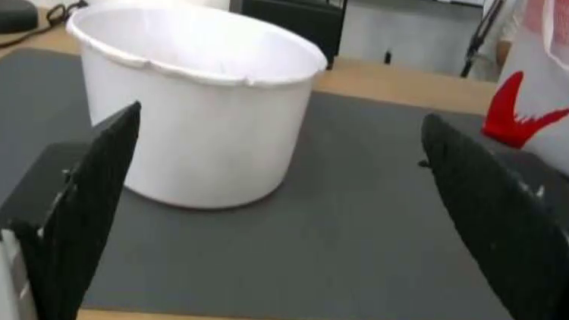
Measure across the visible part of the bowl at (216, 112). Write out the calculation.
Actual size ≈ 18.2 cm
Edge pixels: (84, 78), (298, 134)
Size in the image = √((298 - 84)² + (134 - 78)²) = 221 px
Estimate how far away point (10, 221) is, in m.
0.078
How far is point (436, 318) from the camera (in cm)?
25.7
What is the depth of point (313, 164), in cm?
40.2
